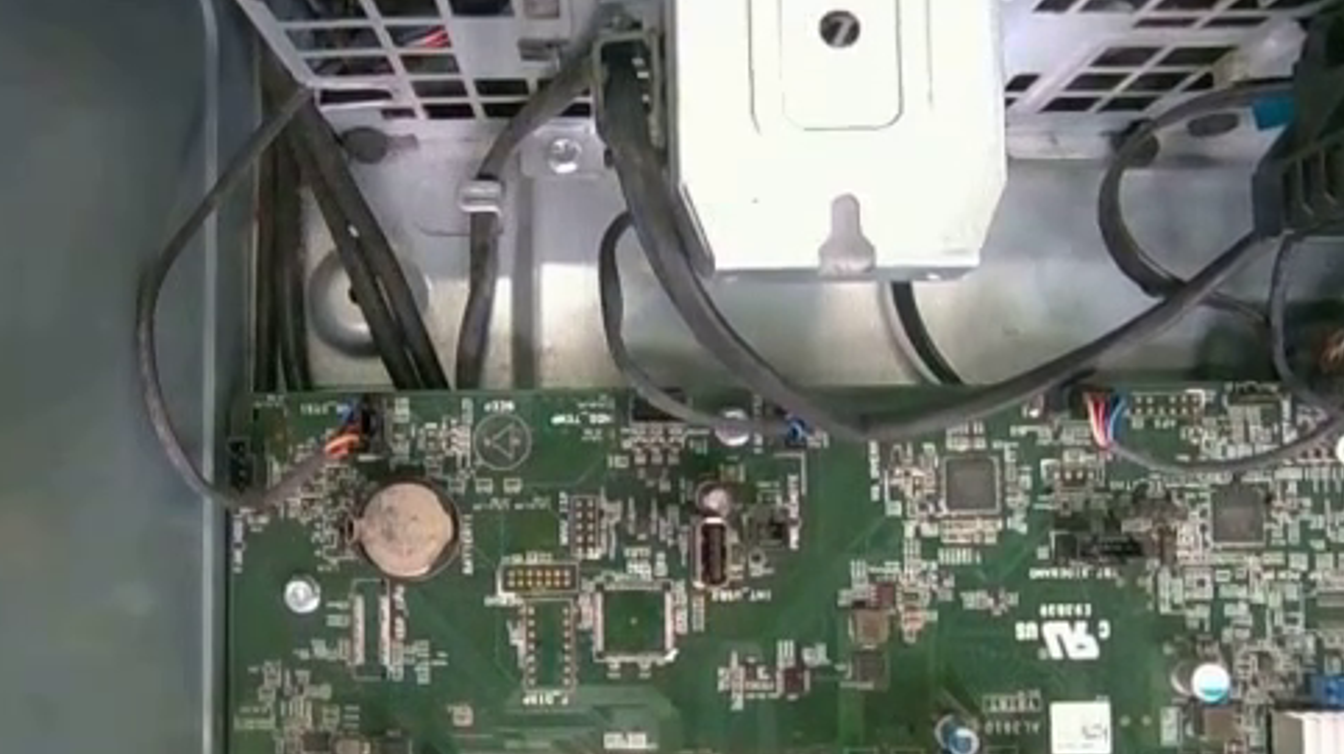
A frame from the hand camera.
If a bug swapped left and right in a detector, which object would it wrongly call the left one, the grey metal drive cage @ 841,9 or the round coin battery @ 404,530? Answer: the grey metal drive cage
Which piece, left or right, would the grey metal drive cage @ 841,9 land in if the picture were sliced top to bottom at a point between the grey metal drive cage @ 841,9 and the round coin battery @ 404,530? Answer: right
